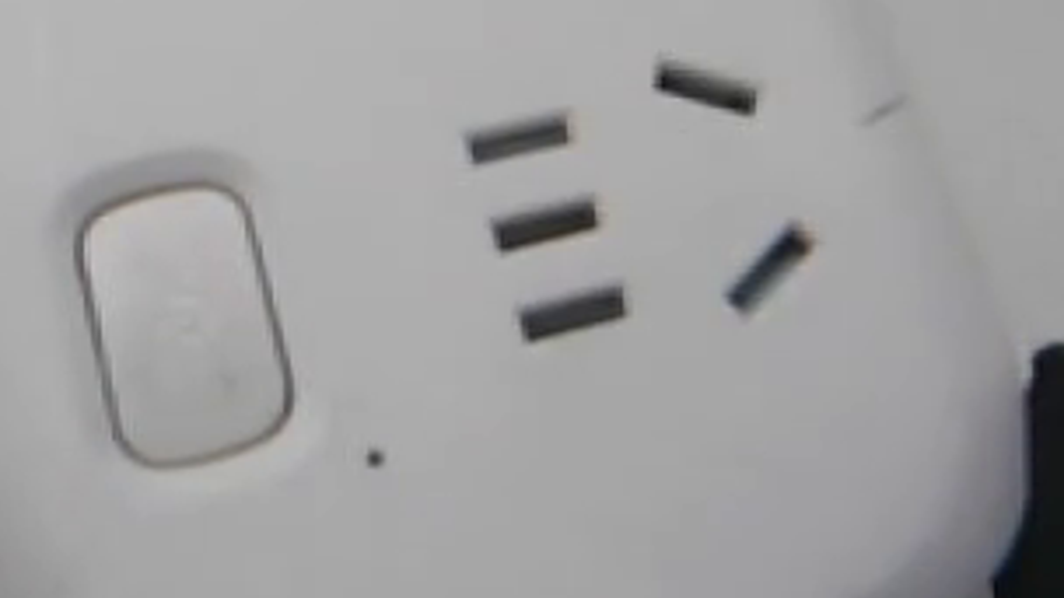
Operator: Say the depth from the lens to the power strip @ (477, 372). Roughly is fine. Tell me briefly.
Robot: Somewhere near 10cm.
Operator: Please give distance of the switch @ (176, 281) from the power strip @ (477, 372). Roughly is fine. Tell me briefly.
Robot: Approximately 2cm.
